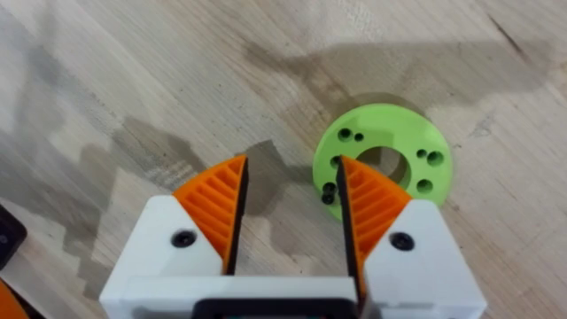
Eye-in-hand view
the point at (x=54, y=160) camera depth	27.2 cm.
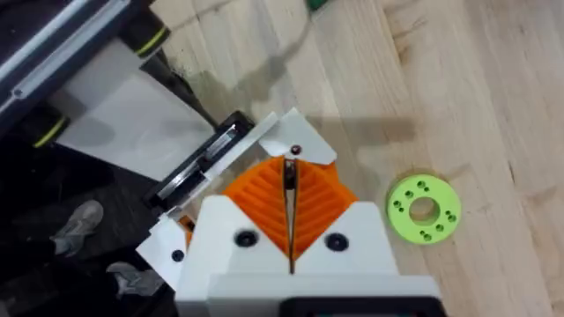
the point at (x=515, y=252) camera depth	41.9 cm.
